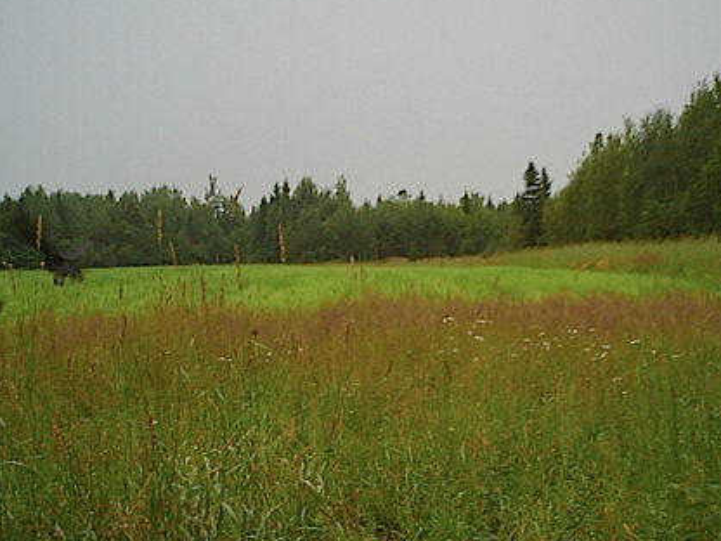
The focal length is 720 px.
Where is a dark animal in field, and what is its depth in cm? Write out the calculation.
Pixel: (49, 248)
Opposite edges: (11, 217), (82, 276)
Size in pixels = √((82 − 11)² + (276 − 217)²) = 92 px
True size ≈ 60.0 cm
Depth = focal length × true size / size in pixels = 720 × 60.0 / 92 = 469.6 cm
